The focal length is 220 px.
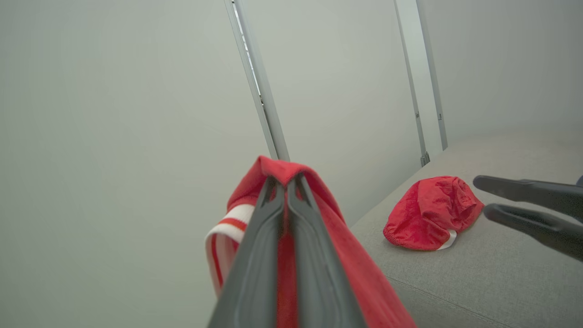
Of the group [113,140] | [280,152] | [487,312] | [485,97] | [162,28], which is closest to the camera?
[487,312]

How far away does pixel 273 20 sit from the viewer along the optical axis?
0.766 metres

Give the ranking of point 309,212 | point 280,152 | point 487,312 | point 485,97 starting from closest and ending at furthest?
point 309,212 < point 487,312 < point 280,152 < point 485,97

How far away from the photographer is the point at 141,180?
0.537 m

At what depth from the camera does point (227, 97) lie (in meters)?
0.678

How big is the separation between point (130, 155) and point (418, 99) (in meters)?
1.465

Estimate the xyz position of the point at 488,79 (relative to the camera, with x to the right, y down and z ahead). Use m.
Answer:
(0.924, -0.366, 1.019)

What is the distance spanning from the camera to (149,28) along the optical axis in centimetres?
55.2

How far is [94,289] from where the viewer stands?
0.472 metres

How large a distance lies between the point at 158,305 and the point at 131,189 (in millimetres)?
307

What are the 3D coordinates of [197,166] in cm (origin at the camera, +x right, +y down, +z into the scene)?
(-26.4, 2.4, 62.2)

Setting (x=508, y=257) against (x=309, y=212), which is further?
(x=508, y=257)

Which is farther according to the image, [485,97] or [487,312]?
[485,97]

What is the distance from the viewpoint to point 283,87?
0.795 m

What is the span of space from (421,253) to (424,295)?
84 mm

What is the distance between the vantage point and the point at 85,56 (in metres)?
0.473

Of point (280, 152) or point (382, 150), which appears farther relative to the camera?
point (382, 150)

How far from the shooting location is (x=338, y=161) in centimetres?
96.7

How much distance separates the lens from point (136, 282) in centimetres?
52.4

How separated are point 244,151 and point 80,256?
1.516 ft

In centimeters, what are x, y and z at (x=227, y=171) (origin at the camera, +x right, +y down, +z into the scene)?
(-19.5, 4.5, 67.6)

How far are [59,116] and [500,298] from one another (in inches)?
34.20

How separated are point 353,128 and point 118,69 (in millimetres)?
864
